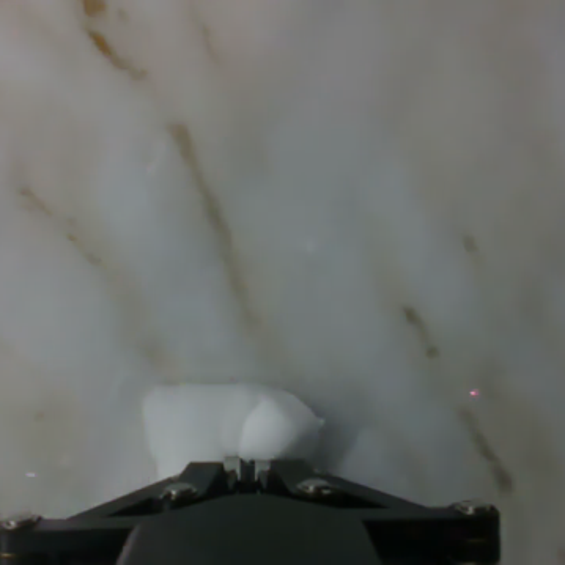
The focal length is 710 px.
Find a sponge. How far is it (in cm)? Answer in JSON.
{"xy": [228, 424], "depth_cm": 24.8}
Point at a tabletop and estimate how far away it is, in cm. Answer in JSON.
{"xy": [383, 186], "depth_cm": 26.6}
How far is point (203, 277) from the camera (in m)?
0.271
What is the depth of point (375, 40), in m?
0.262
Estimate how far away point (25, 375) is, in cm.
27.7
